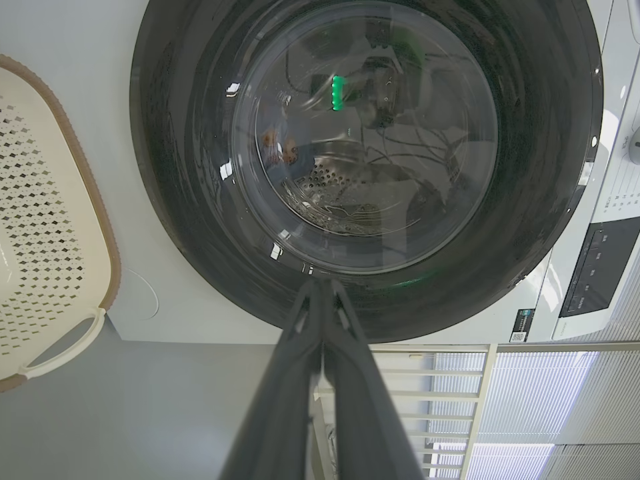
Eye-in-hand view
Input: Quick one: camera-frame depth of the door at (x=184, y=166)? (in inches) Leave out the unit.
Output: 13.1
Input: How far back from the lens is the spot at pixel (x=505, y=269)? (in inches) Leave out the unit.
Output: 13.5
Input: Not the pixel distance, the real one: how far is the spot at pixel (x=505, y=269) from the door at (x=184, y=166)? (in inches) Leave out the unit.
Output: 13.9
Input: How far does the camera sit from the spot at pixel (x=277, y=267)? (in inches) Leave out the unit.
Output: 15.3
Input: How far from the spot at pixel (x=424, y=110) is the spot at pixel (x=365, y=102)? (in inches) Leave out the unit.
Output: 2.4
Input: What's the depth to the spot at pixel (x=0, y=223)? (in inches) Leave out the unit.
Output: 15.0
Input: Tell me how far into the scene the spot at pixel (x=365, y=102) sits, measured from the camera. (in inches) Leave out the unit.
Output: 13.4
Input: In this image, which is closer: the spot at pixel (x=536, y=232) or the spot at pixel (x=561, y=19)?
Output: spot at pixel (x=561, y=19)
